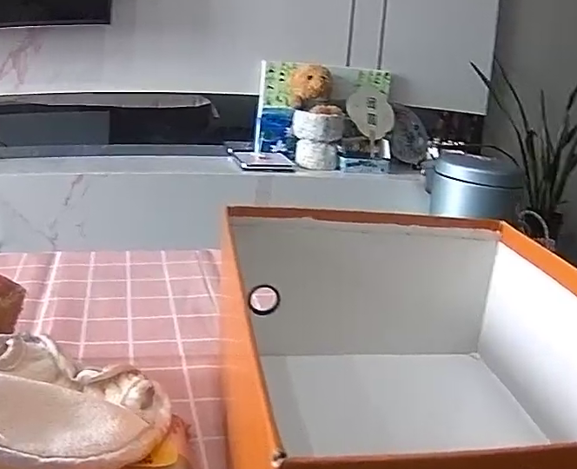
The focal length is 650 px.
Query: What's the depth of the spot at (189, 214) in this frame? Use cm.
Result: 167.8 cm.
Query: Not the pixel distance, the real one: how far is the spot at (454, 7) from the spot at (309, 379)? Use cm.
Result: 175.3 cm.
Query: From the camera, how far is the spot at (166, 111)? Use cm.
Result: 184.6 cm.
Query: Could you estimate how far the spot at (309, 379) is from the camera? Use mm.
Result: 449 mm.
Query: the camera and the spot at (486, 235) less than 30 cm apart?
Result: No.
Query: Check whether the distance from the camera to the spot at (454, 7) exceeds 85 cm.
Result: Yes.
